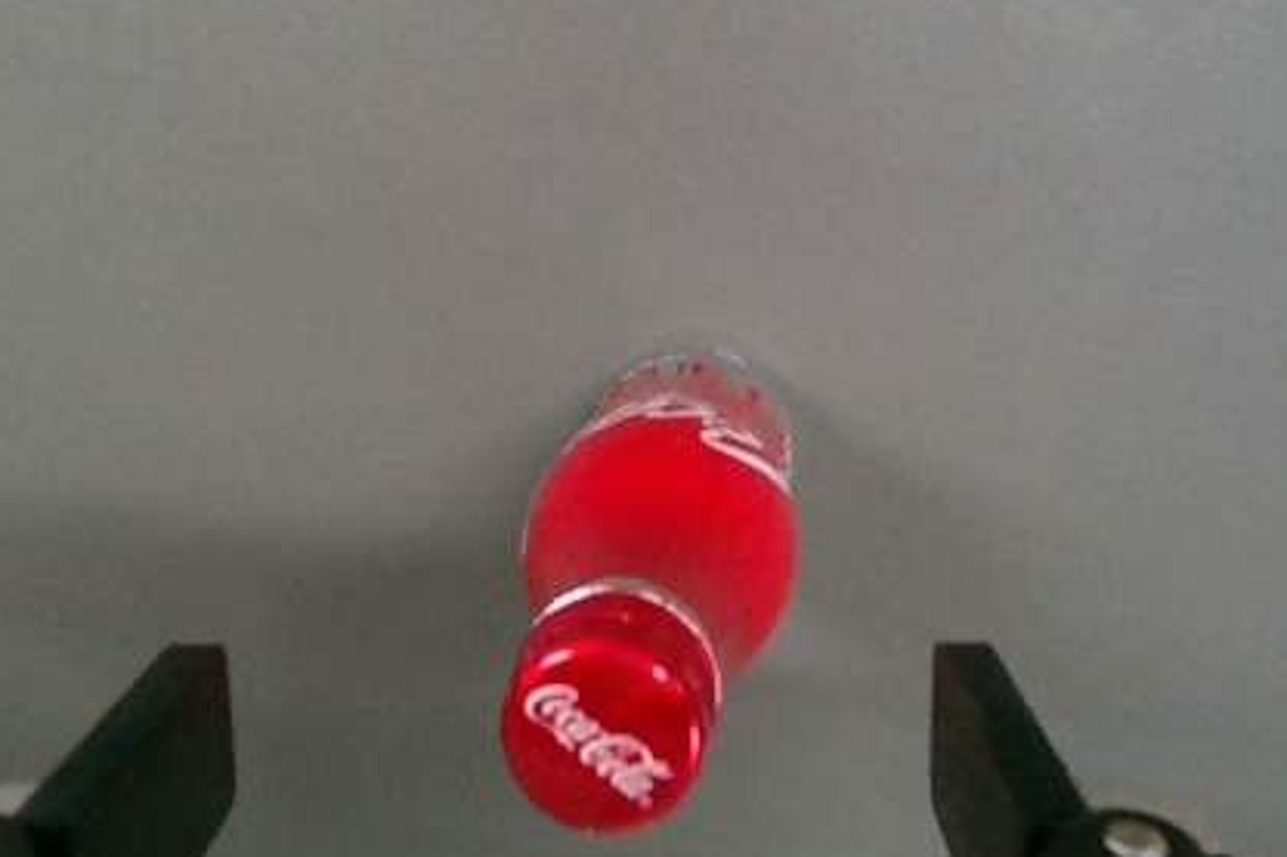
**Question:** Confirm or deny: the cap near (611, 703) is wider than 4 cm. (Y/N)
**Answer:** N

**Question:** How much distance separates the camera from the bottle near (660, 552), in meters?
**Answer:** 0.181 m

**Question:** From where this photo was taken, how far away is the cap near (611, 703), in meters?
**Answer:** 0.146 m

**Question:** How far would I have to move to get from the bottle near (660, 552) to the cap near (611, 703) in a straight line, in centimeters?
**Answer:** 3.7 cm

